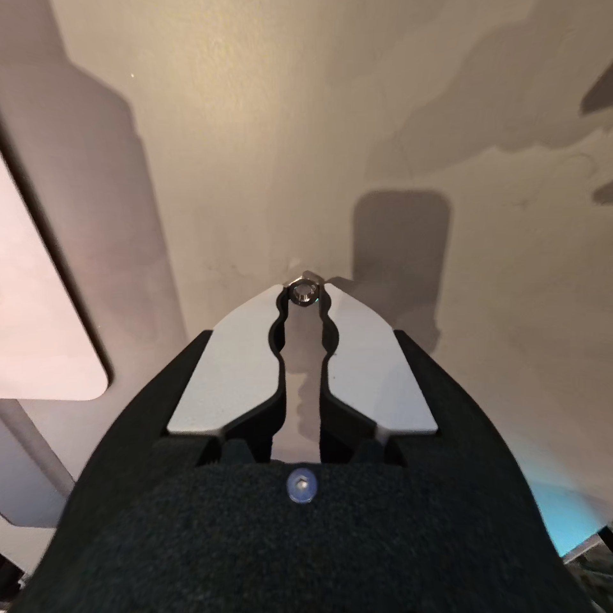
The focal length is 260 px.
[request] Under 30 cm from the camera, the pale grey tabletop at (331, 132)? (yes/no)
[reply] Yes.
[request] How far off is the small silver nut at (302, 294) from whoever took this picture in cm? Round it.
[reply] 14
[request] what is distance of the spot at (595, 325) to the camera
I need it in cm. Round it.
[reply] 16
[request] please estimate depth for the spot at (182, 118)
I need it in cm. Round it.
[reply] 11
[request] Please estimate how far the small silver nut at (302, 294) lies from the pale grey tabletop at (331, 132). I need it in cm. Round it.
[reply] 8
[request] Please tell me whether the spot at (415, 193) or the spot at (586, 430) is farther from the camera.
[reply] spot at (586, 430)
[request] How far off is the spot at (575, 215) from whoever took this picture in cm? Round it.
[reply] 13
